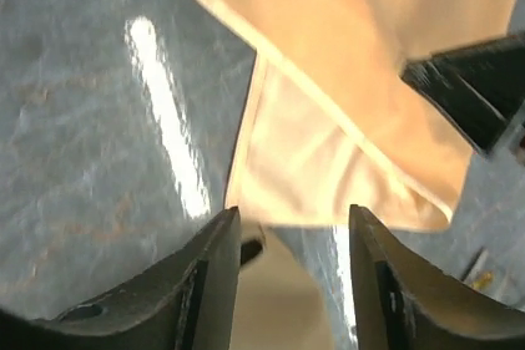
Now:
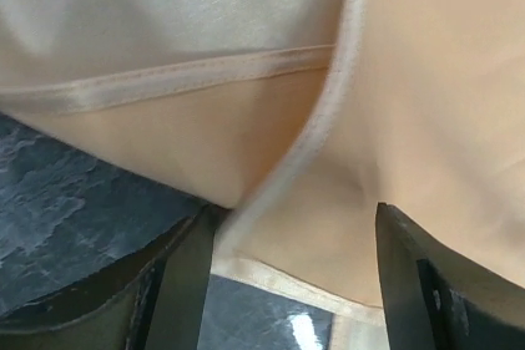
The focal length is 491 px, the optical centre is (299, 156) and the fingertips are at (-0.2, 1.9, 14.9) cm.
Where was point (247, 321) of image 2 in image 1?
[197, 33]
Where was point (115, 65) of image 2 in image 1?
out of view
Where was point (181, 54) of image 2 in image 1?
out of view
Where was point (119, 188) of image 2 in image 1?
out of view
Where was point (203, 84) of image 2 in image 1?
out of view
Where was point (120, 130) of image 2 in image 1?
out of view
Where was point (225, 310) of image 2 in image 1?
[184, 18]
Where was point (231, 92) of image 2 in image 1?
out of view
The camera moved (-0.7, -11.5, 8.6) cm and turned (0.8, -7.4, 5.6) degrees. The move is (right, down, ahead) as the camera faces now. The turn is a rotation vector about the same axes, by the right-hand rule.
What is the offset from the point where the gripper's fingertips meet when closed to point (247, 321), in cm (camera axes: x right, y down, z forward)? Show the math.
Same point in image 1: (197, 33)
Lens distortion: small
Corrected for the turn = (197, 33) rotated by (-0.8, 7.4, -5.6) degrees = (251, 50)
Shift in y = 50 - 321 = -271 px
Pixels from centre = 50 - 156 = -106 px
Depth = (focal length * move down - pixels from centre * move ahead) / shift = (491 * (-11.5) - (-106) * 8.6) / (-271) = (-5646.5 - (-911.6)) / (-271) = -4734.9 / (-271) = 17.5 cm
Right of the camera = (x - centre x) * depth / focal length = (247 - 299) * 17.5 / 491 = -1.9 cm
Down from the camera = (y - centre y) * depth / focal length = (321 - 156) * 17.5 / 491 = 5.9 cm
From the fingertips = (right, down, depth) - fingertips = (-1.9, 5.9, 17.5) - (-0.2, 1.9, 14.9) = (-1.7, 4.0, 2.6) cm
Is that point where the fingertips would close? no
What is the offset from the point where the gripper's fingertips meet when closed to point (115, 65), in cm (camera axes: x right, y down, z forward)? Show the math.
Same point in image 1: out of view, so can't triangulate
Depth by eye: about 12.9 cm
Right of the camera = (x - centre x) * depth / focal length = (115 - 299) * 12.9 / 491 = -4.8 cm
Down from the camera = (y - centre y) * depth / focal length = (65 - 156) * 12.9 / 491 = -2.4 cm
From the fingertips = (right, down, depth) - fingertips = (-4.8, -2.4, 12.9) - (-0.2, 1.9, 14.9) = (-4.6, -4.3, -2.0) cm
Is that point where the fingertips would close? no
